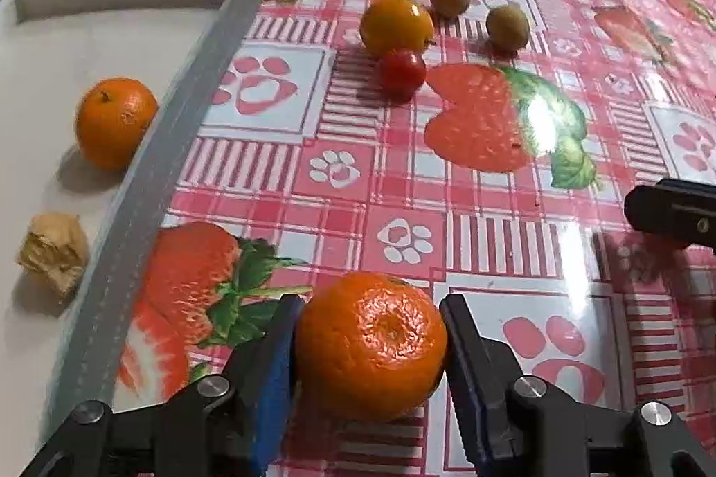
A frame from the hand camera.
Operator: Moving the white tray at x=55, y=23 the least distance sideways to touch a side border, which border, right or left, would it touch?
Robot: left
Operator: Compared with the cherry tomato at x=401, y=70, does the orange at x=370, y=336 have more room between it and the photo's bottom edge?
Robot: no
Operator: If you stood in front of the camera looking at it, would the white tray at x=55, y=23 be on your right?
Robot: yes
